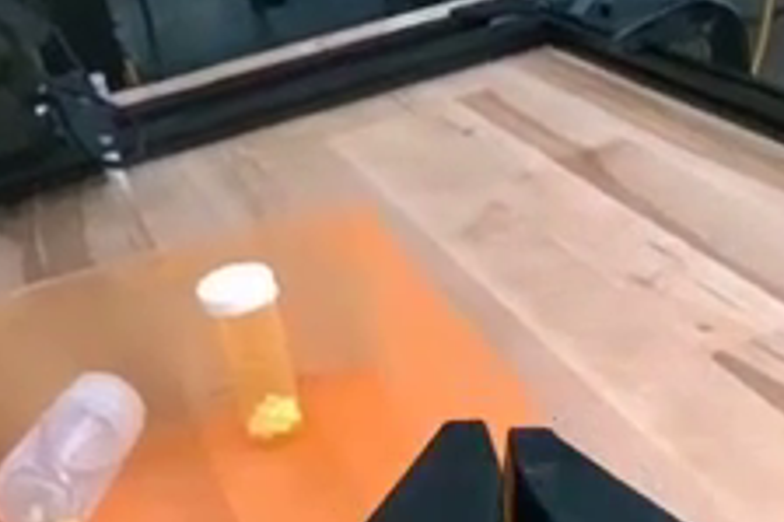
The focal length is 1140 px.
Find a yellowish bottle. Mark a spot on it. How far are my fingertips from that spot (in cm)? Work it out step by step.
Where the fingertips would meet: pixel (517, 466), depth ≈ 10.9 cm
Yellowish bottle: pixel (239, 285), depth ≈ 39.8 cm
Ahead = object depth − fingertip depth = 39.8 − 10.9 = 28.9 cm
Right of the fingertips ≈ -6.9 cm
Down from the fingertips ≈ -1.4 cm
Straight-line distance = √(ahead² + right² + down²) = √(28.9² + (-6.9)² + (-1.4)²) = 29.7 cm
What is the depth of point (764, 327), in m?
0.435
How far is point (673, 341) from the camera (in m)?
0.439
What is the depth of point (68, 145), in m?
0.718
